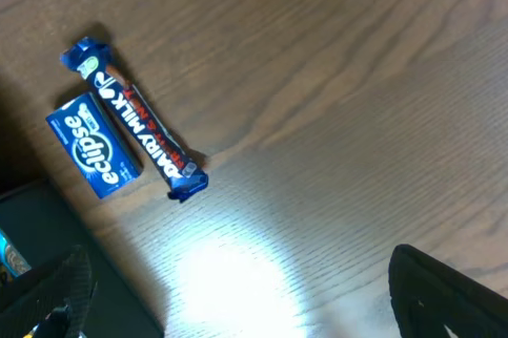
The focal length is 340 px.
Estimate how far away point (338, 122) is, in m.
0.293
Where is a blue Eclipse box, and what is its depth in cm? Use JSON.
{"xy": [104, 160], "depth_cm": 26.7}
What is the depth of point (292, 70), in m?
0.284
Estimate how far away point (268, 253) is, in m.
0.310
